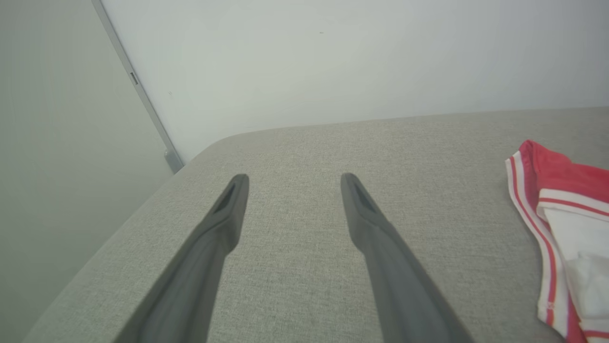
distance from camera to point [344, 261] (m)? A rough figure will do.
0.21 metres
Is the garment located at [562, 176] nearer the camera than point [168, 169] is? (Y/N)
Y
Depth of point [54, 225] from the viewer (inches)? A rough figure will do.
21 inches
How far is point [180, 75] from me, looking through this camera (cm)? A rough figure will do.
72 centimetres
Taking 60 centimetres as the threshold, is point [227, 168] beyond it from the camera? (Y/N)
N
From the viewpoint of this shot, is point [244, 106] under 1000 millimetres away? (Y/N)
Y
